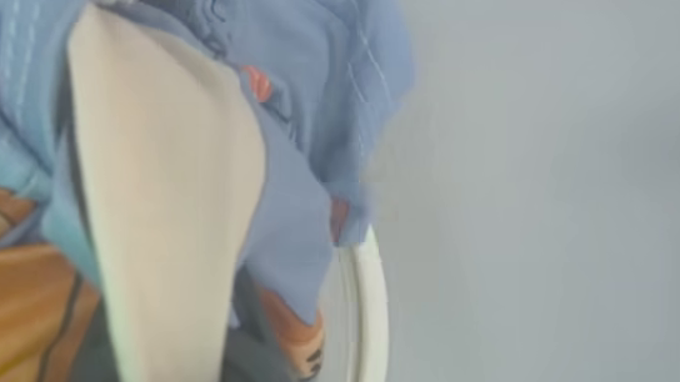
From the viewpoint of this photo, point (441, 355) is forty-one centimetres away.
By my estimate, point (429, 313) is forty-one centimetres from the camera.
Between point (429, 313) and point (463, 342), the distance is three centimetres.
The camera sees point (468, 282) at a depth of forty-three centimetres.
The distance from the camera to point (400, 220) is forty-one centimetres.
